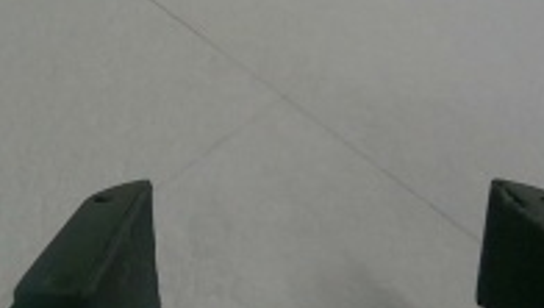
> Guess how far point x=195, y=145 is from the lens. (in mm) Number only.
157
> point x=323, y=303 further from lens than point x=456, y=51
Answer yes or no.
No.
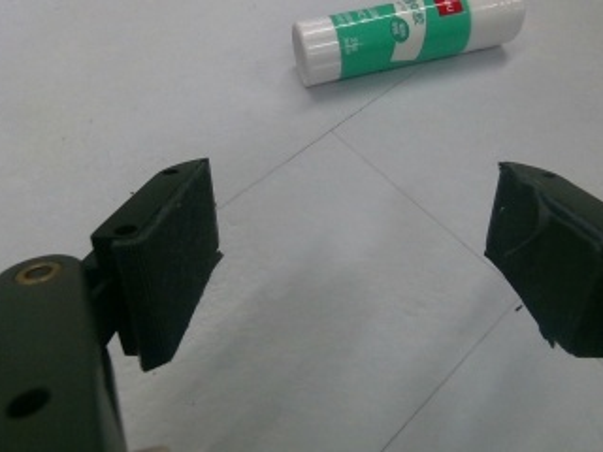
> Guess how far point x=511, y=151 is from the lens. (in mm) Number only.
155
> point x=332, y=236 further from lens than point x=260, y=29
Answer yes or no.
No.
